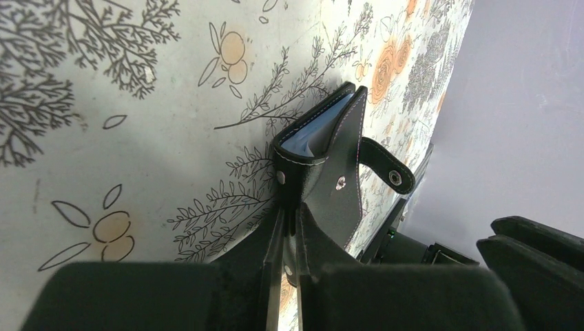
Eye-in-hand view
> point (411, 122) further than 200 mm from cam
yes
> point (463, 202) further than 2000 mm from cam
no
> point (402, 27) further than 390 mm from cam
no
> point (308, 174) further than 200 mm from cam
no
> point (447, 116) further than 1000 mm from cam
no
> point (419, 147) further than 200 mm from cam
yes
